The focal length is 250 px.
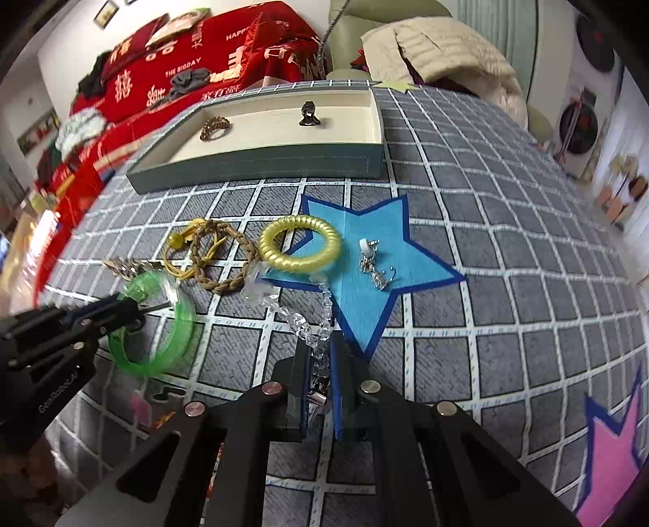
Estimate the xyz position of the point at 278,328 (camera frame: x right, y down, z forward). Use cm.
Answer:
(-2.2, 3.0, 13.9)

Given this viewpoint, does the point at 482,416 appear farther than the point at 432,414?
Yes

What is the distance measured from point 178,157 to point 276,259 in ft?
0.854

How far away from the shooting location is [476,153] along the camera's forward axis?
9.10 inches

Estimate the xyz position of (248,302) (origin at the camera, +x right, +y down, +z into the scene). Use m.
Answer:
(-0.042, 0.016, 0.150)

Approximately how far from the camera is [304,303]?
0.146 m

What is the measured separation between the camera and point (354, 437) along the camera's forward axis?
0.218ft

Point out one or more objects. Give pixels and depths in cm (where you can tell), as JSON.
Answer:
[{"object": "clear bead chain", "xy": [292, 316]}, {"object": "silver charm", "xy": [373, 268], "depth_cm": 15.2}, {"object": "bangle", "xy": [179, 324]}]

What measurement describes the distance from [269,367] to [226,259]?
86mm

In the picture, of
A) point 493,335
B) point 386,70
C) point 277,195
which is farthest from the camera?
point 386,70

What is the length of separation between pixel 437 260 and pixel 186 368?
0.174 metres

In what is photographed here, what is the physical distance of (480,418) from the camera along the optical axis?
0.096m

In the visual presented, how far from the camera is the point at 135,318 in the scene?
0.471ft

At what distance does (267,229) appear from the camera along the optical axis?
6.78 inches

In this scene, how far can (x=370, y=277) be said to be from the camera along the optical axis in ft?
0.498

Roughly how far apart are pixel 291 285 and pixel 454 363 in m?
0.108

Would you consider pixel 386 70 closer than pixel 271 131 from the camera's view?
No

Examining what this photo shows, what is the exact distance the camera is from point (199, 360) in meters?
0.131
